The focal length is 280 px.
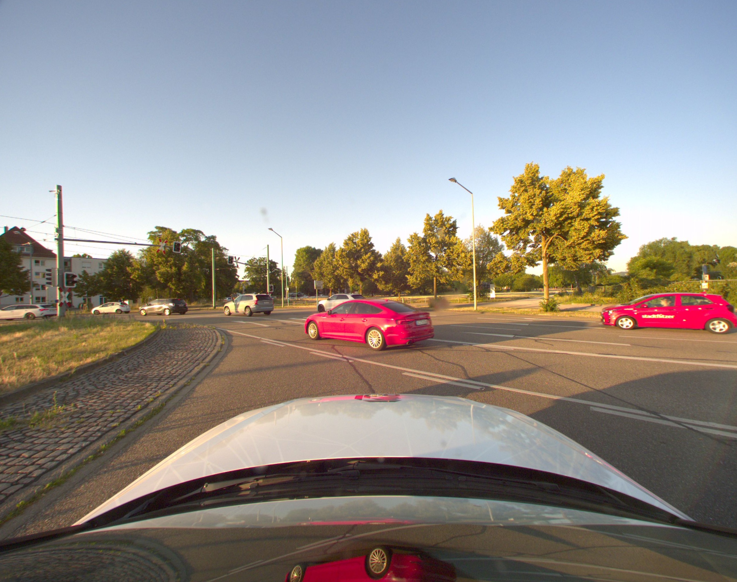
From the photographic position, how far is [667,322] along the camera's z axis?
10460 millimetres

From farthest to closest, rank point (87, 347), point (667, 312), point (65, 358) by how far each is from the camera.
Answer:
point (667, 312) > point (87, 347) > point (65, 358)

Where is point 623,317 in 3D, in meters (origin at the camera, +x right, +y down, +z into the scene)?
(10.12, 1.12, 11.18)

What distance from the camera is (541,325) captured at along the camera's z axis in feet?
41.2

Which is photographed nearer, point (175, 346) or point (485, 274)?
point (175, 346)

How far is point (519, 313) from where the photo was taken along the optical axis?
18296 millimetres

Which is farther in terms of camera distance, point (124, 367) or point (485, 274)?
point (485, 274)

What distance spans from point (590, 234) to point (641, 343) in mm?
10406

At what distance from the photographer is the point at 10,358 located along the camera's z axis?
6261 mm

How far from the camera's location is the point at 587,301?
2475cm

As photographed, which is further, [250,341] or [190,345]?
[250,341]

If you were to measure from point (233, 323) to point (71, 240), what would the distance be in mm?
12882

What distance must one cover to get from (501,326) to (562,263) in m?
9.30

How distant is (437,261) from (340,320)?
62.8 ft

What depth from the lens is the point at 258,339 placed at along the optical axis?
31.5ft

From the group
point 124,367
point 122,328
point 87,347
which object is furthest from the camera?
point 122,328

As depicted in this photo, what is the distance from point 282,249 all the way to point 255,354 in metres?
32.6

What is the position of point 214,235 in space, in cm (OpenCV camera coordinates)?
(-2968, -989, 5146)

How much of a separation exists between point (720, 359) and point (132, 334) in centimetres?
1664

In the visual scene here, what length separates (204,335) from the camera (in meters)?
10.2

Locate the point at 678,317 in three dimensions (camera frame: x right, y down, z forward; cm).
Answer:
(1137, 102, 1029)

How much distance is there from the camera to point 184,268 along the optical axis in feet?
127

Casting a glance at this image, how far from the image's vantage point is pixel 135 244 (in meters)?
21.9
